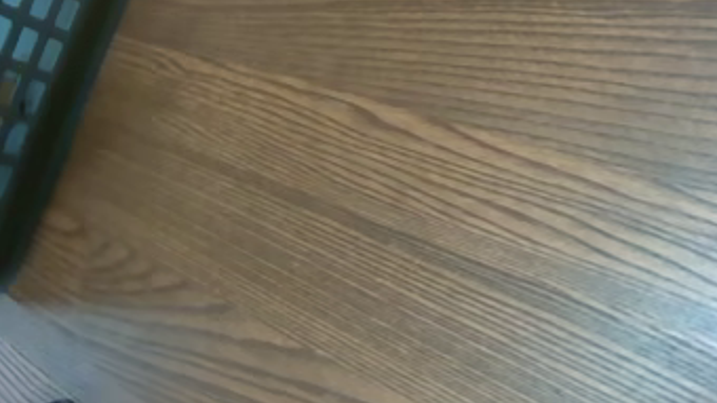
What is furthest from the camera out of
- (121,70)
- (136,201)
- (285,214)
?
(121,70)

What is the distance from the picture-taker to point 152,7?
604mm

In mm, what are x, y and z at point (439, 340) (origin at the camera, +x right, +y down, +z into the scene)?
(48, 80, 395)

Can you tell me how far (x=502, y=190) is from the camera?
392mm

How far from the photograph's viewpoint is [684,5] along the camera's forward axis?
1.164 feet

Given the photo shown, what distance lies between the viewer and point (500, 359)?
373 mm

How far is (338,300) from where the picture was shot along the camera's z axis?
0.44 metres

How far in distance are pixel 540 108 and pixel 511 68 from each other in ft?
0.11

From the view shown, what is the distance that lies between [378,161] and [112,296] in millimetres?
254

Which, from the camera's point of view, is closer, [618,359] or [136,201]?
[618,359]

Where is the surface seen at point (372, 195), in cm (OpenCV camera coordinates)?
(1.0, -0.4, 44.1)

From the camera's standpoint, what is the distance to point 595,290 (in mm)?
352

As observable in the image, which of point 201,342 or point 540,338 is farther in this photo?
point 201,342

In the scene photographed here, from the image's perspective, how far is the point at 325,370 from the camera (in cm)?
43.3

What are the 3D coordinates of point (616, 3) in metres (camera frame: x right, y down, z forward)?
(0.147, -0.113, 0.376)

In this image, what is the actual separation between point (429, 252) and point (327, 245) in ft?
0.24

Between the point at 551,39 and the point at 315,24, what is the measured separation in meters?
0.18

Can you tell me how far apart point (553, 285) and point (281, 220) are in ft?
0.65

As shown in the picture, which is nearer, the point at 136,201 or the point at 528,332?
the point at 528,332

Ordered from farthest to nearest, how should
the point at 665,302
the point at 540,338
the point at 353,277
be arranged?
the point at 353,277
the point at 540,338
the point at 665,302

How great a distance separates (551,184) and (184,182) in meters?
0.29

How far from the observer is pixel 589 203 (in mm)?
362

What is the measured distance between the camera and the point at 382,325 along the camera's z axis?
41.8 centimetres
